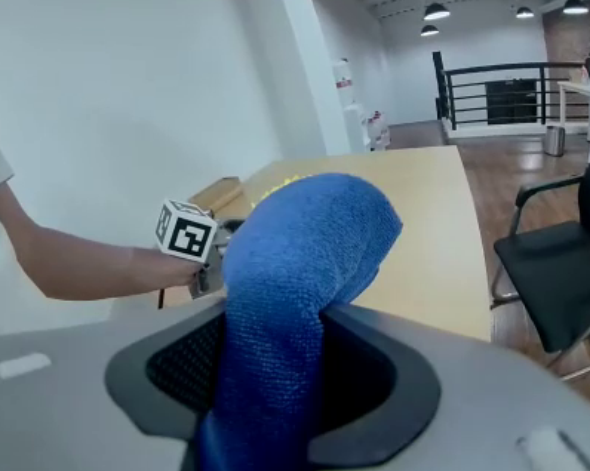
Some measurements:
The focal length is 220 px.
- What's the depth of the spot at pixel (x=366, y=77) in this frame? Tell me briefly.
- From the lens, the spot at pixel (x=366, y=77) is about 308.0cm away.
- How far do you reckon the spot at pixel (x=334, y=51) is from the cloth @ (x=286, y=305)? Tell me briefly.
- Going straight from the spot at pixel (x=334, y=51) to the cloth @ (x=286, y=305) covers 306.1cm.
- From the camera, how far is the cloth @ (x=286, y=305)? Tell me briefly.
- The estimated depth of the cloth @ (x=286, y=305) from the camera is 8.9cm.
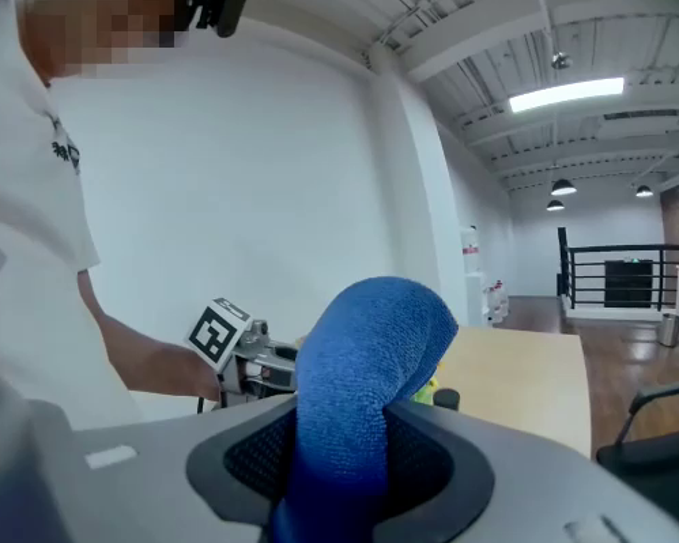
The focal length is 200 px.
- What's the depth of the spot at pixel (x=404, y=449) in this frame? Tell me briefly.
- From the lens, the spot at pixel (x=404, y=449) is about 6.4cm away.
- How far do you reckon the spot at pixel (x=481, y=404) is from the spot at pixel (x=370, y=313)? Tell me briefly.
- Going straight from the spot at pixel (x=481, y=404) to the spot at pixel (x=370, y=313) covers 52.2cm.
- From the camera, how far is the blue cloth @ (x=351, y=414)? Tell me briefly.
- The estimated depth of the blue cloth @ (x=351, y=414) from the camera is 7.4cm.
